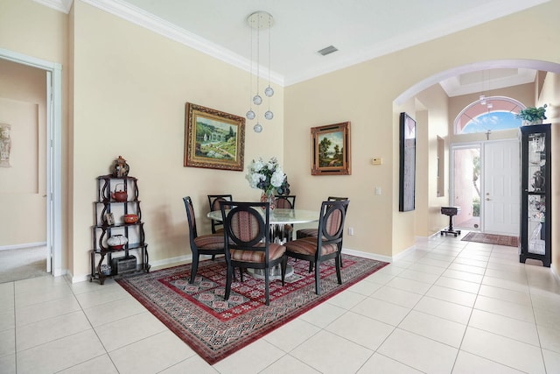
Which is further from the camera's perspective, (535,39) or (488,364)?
(535,39)

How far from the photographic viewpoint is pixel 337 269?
3104 millimetres

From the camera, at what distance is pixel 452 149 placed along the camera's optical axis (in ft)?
24.4

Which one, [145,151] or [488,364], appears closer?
[488,364]

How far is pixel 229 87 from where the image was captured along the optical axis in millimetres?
4594

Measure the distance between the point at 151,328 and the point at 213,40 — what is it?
12.7 ft

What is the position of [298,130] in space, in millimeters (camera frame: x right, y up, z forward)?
(372, 1124, 5352)

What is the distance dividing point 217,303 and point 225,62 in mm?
3730

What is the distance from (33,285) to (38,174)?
9.92 ft

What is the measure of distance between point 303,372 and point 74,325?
185 cm

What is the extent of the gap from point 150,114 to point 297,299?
2979 mm

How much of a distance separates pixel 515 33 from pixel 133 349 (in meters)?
4.77

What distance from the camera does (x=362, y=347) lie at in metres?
1.92

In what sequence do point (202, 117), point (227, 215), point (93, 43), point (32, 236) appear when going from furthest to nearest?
point (32, 236), point (202, 117), point (93, 43), point (227, 215)

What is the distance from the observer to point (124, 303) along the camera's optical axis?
2568mm

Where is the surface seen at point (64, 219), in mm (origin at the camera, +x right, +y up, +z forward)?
(-2589, -389, 3252)

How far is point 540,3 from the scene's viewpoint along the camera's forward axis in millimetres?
2904

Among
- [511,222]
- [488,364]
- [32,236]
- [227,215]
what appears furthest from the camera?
[511,222]

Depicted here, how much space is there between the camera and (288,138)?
553 centimetres

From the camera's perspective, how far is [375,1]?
3154mm

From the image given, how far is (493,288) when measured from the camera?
3055 mm

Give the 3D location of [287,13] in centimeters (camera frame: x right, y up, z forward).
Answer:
(9, 218, 340)
